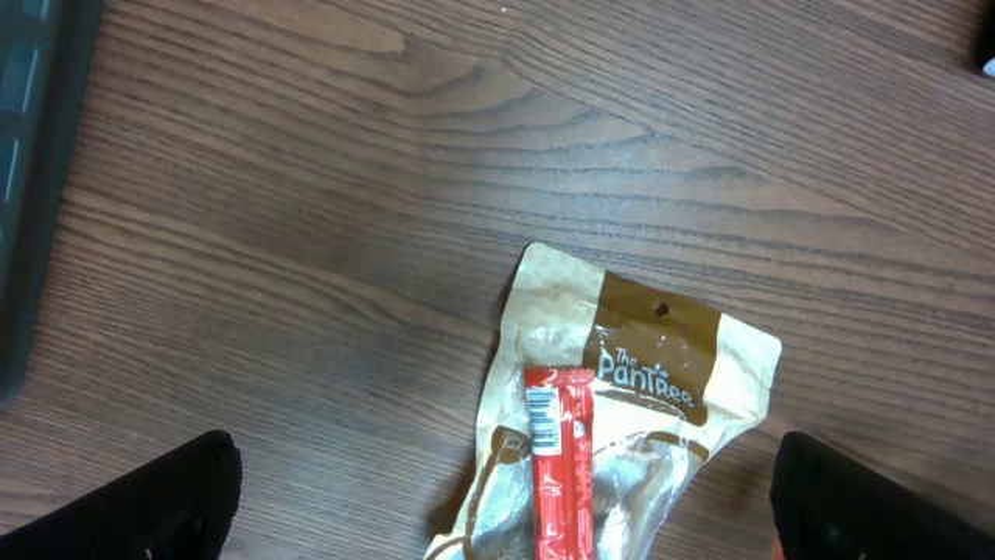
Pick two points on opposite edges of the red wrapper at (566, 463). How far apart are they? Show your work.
Real size ~ 2.8 cm
Edges: (534, 463), (591, 463)
Size in the image = 591 - 534 = 57 px
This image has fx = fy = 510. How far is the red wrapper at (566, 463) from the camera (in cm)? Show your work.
Distance = focal length * real size / size in the image = 510 * 2.8 / 57 = 25.1 cm
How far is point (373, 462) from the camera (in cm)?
27.9
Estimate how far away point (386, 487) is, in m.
0.28
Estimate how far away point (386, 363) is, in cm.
27.0
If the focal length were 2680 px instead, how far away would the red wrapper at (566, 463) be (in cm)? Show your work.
Distance = focal length * real size / size in the image = 2680 * 2.8 / 57 = 131.6 cm
